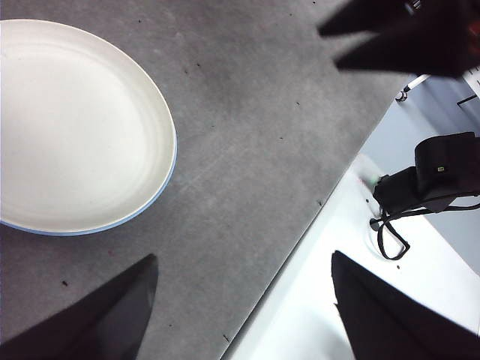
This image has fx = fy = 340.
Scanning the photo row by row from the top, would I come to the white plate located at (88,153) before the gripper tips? Yes.
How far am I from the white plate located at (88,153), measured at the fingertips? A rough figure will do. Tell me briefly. It's 25 cm.
